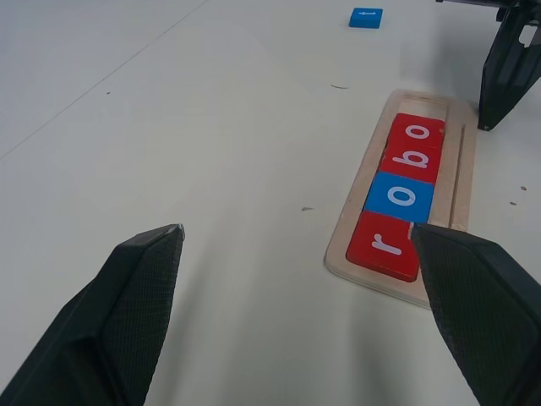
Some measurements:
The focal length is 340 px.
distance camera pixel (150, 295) 75 mm
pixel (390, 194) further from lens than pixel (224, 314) Yes
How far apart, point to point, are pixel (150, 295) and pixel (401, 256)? 105 mm
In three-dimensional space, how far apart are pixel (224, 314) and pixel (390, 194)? 99 mm
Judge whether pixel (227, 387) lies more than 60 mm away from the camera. Yes
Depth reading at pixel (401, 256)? 141 mm
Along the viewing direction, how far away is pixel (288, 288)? 149 mm
